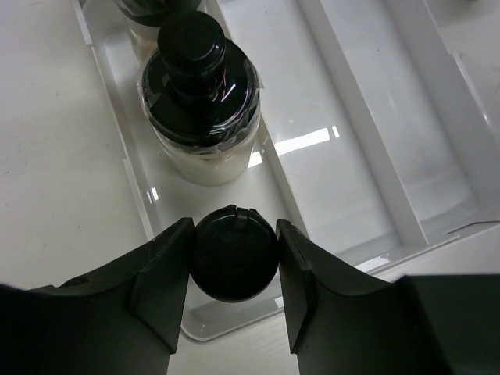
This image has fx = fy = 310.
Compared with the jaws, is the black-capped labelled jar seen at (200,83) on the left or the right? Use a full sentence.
In the photo, the black-capped labelled jar seen at (200,83) is found to the left of the gripper.
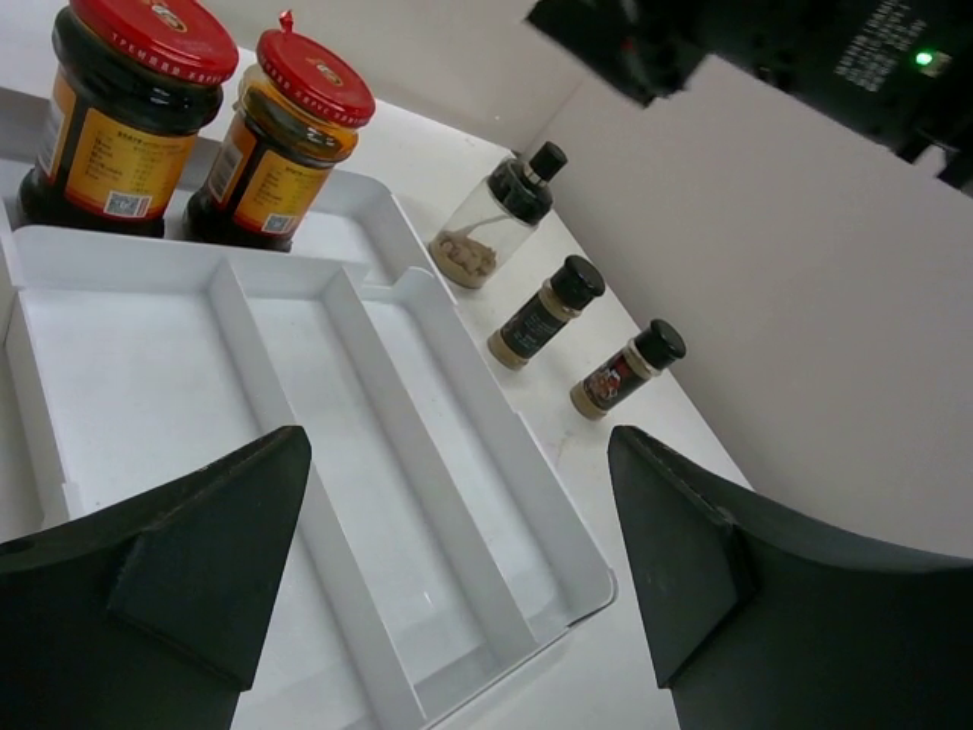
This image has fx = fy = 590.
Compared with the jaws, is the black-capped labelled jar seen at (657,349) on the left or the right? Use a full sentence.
In the photo, the black-capped labelled jar seen at (657,349) is found to the right of the gripper.
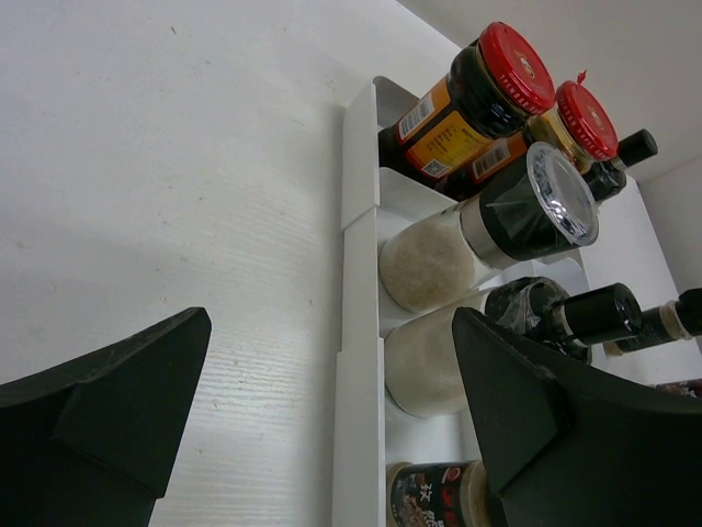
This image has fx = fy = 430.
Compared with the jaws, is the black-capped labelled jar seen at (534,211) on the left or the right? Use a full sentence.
In the photo, the black-capped labelled jar seen at (534,211) is found to the right of the gripper.
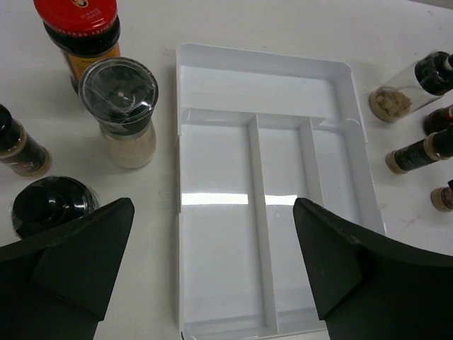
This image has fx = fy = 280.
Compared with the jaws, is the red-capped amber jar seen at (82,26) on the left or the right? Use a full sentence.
In the photo, the red-capped amber jar seen at (82,26) is found to the left of the gripper.
